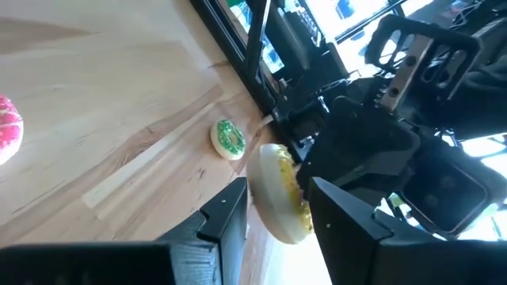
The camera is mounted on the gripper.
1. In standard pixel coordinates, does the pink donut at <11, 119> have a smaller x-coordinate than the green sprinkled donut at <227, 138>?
yes
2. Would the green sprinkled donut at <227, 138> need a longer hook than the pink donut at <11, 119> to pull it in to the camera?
yes
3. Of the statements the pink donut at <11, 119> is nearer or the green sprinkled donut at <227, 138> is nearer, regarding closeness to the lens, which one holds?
the pink donut is nearer
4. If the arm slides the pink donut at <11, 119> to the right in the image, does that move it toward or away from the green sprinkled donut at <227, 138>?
toward
